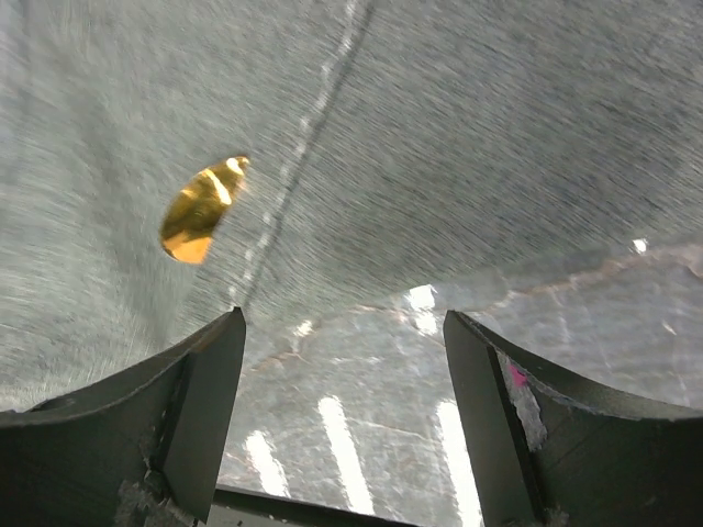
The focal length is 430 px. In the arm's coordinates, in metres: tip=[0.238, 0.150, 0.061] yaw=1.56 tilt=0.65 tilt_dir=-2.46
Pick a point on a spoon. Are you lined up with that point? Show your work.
Spoon: pixel (201, 211)
Spot straight below the gripper: (393, 272)
Error right in the picture ≈ -0.106 m
Error up in the picture ≈ 0.018 m
Picture right, in the arm's axes = (cos(yaw), sin(yaw)) = (cos(1.56), sin(1.56)) = (0.011, 1.000)
Picture up, in the arm's axes = (-sin(yaw), cos(yaw)) = (-1.000, 0.011)
Move = error right × picture right + error up × picture up = -0.106 × (0.011, 1.000) + 0.018 × (-1.000, 0.011) = (-0.019, -0.106) m
Goal = tip + move = (0.238, 0.150) + (-0.019, -0.106) = (0.219, 0.044) m
Length of the move = √((-0.019)² + (-0.106)²) = 0.108 m
Lined up (within 0.02 m)? 0.108 ≥ 0.02, so no
